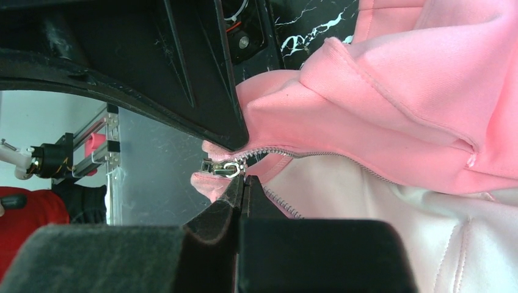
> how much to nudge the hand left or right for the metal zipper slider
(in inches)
Left 0.3 inches.
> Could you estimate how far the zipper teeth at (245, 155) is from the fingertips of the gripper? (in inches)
0.6 inches.
